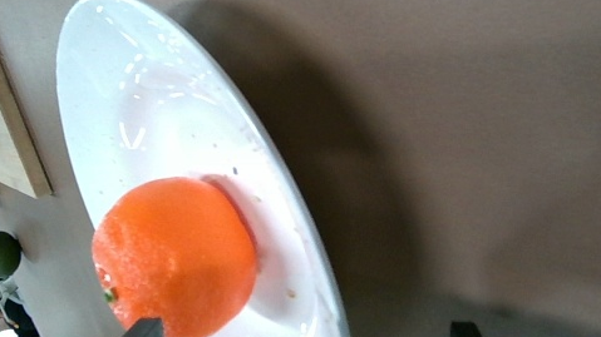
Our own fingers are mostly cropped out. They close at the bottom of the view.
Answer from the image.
Q: By how much should the gripper move forward to bring its tips level with the plate located at 152,110? Answer in mm.
A: Around 79 millimetres forward.
Q: By how much should the gripper move forward to bring its tips level with the orange located at 173,253? Answer in mm.
A: Around 28 millimetres forward.
Q: How far is the plate located at 152,110 displaced sideways from the gripper fingers? Answer in mm.
A: Around 80 millimetres to the left.
Q: how far should the hand go to the side and up or down to be in front of the orange located at 173,253
Answer in mm.
A: 55 millimetres to the left and 19 millimetres up in the gripper frame.
